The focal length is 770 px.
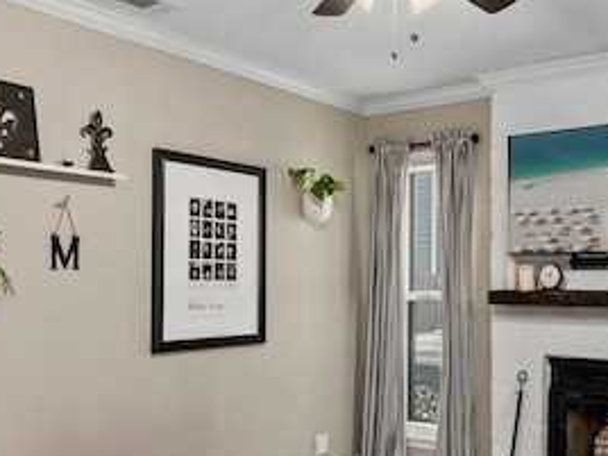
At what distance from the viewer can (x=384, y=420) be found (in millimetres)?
4929

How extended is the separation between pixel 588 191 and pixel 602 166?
0.15 m

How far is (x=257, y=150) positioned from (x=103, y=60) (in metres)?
1.02

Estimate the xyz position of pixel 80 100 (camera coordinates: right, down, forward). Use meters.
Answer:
(-1.00, -0.57, 3.88)

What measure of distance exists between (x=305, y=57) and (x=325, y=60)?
115mm

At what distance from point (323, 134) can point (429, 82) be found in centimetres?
77

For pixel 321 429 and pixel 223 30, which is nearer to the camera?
pixel 223 30

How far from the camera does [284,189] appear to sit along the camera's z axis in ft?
15.8

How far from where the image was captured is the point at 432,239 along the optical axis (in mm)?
5082

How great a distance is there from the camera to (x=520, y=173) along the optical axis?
4.39m

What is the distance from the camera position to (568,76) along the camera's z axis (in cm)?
430

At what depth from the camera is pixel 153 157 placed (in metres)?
4.14

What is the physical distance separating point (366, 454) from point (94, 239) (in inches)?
89.6

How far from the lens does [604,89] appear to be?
417 cm

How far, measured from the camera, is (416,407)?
5.06 m

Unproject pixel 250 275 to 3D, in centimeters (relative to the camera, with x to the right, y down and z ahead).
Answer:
(-29, 28, 453)

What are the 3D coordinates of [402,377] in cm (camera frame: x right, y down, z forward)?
(65, 99, 496)

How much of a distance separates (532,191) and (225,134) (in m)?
1.77

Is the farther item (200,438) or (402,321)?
(402,321)

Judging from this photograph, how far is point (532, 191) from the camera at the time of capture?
14.2 ft

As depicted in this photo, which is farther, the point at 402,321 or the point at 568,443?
the point at 402,321
